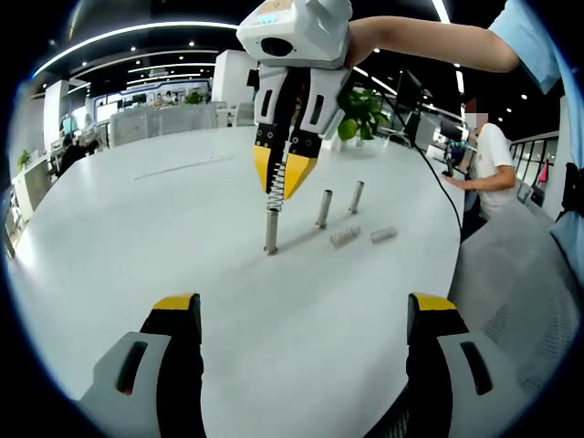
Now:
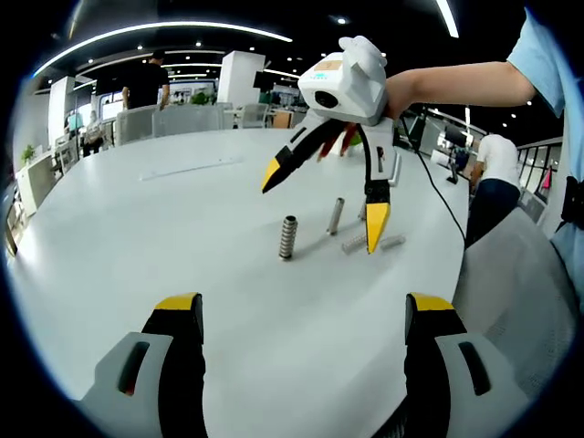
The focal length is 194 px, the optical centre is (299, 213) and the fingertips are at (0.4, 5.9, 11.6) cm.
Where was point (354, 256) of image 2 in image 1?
[343, 249]
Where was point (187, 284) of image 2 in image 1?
[178, 282]
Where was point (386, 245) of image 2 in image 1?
[377, 238]
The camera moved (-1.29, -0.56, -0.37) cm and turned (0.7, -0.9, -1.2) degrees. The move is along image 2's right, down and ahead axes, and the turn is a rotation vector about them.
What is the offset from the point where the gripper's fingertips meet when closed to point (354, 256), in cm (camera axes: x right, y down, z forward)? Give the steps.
Same point in image 1: (343, 249)
Lens distortion: small
Without the rotation = (343, 249) rotated by (-0.7, 0.9, 1.2) degrees = (346, 253)
Parallax in x = 346 - 354 = -8 px, too small to triangulate
Depth ~ 25.7 cm
Right of the camera ~ 7.6 cm
Down from the camera ~ 5.9 cm
From the fingertips = (right, down, depth) - fingertips = (7.6, 5.9, 25.7) - (0.4, 5.9, 11.6) = (7.2, 0.0, 14.1) cm
Between the fingers? no
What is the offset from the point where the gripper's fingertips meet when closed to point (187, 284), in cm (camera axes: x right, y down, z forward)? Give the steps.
Same point in image 1: (178, 282)
Lens distortion: too large to triangulate
Depth ~ 17.4 cm
Right of the camera ~ -12.1 cm
Down from the camera ~ 7.7 cm
From the fingertips = (right, down, depth) - fingertips = (-12.1, 7.7, 17.4) - (0.4, 5.9, 11.6) = (-12.5, 1.8, 5.8) cm
Between the fingers? no
